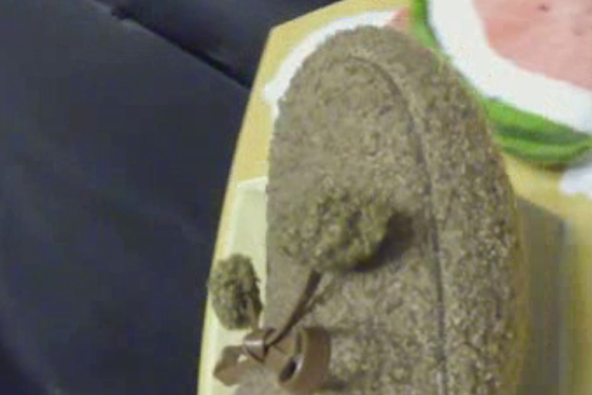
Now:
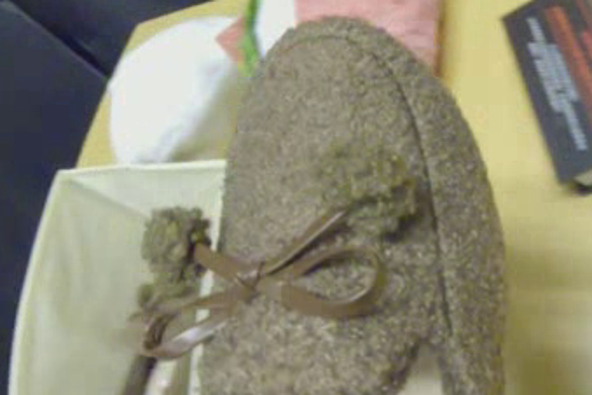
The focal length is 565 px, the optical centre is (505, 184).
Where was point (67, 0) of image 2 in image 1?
[192, 13]
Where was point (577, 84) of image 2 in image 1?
out of view
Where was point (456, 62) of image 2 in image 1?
out of view
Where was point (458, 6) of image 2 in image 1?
out of view
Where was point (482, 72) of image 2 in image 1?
out of view
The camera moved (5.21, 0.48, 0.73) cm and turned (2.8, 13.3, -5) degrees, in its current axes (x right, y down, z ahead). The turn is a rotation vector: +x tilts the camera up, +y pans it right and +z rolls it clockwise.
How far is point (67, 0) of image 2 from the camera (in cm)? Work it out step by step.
In image 1: (192, 13)
Lens distortion: too large to triangulate
Depth by eye ~ 67.9 cm
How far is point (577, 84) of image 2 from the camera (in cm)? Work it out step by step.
In image 1: out of view, so can't triangulate
Depth by eye ~ 38.9 cm
